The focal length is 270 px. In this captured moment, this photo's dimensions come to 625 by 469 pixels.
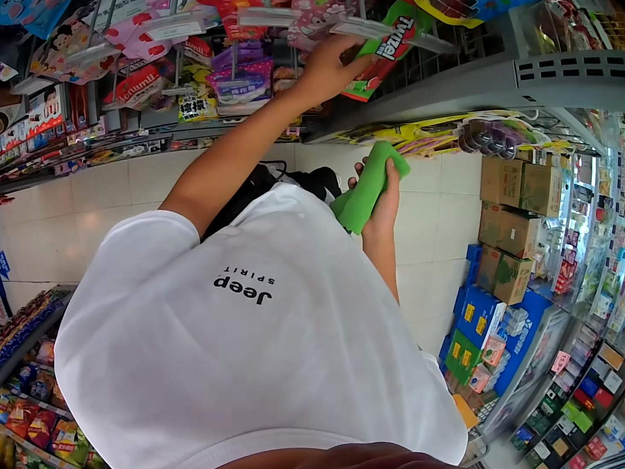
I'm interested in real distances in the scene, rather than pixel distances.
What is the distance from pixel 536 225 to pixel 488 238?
41.5cm

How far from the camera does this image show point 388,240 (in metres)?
0.444

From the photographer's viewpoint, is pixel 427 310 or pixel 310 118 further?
pixel 427 310

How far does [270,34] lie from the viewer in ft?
1.616

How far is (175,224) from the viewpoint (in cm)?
26.9

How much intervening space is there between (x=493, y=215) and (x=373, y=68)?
1.770 metres

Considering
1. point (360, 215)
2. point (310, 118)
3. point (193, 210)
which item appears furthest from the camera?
point (310, 118)

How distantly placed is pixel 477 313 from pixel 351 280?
1916 mm

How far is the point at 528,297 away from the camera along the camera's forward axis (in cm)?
150.1

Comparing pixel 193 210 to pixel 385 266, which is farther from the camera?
pixel 385 266

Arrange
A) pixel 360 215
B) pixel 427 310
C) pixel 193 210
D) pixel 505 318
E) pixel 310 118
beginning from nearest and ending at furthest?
pixel 193 210 → pixel 360 215 → pixel 310 118 → pixel 505 318 → pixel 427 310

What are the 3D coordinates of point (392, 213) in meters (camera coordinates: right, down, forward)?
(0.134, -0.035, 0.431)

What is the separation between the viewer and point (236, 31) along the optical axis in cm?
32.1

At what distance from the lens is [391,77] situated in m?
0.439

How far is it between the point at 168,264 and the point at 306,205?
246mm

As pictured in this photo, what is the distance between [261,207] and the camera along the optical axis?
40.4 centimetres

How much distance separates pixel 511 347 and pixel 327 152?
6.391 feet

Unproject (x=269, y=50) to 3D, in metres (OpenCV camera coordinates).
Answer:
(-0.096, -0.457, 0.532)

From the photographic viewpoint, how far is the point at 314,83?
322mm

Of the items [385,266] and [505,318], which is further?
[505,318]

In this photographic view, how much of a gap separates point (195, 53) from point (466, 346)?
2.349m

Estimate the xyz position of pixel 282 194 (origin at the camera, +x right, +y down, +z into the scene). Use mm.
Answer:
(-46, -63, 412)

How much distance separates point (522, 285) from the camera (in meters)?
1.391
